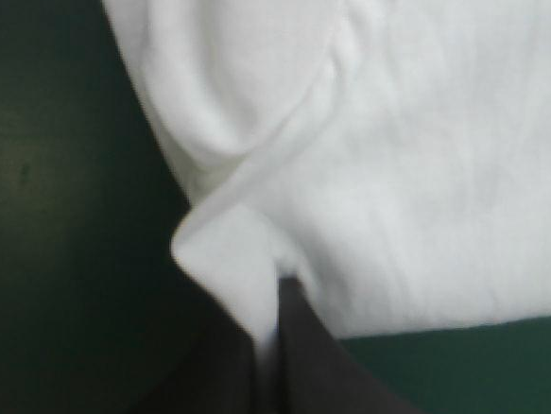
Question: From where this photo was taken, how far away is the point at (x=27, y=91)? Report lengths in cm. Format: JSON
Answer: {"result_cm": 9.0}

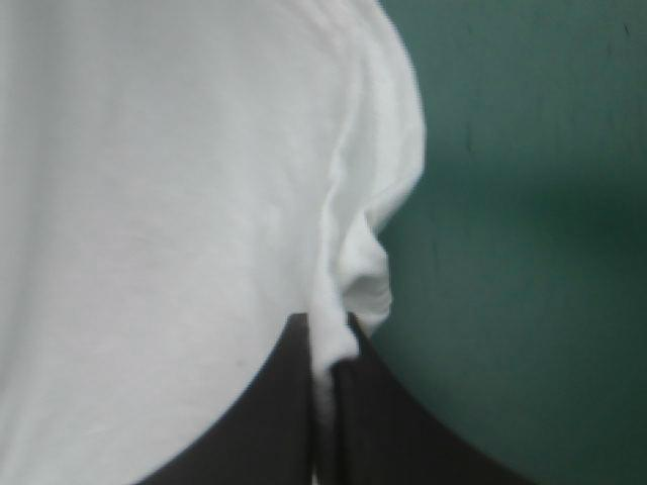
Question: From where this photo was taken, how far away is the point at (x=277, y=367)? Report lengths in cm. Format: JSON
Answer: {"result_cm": 9.1}

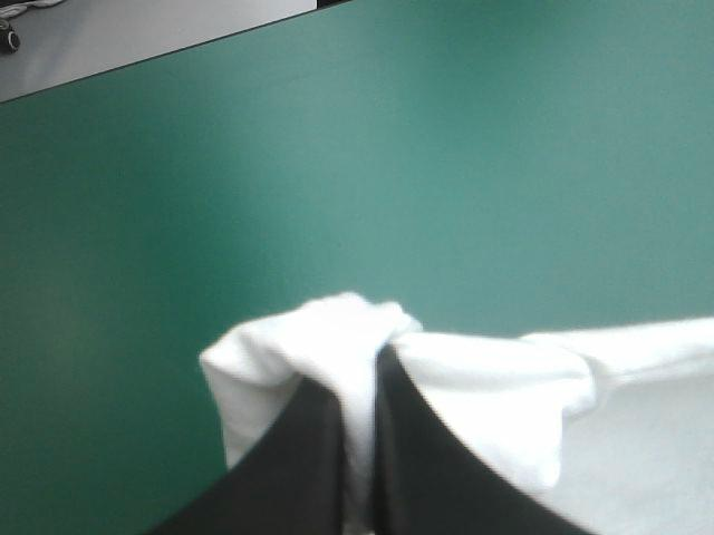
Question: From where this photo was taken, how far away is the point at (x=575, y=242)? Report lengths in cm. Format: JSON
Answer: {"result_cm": 31.2}

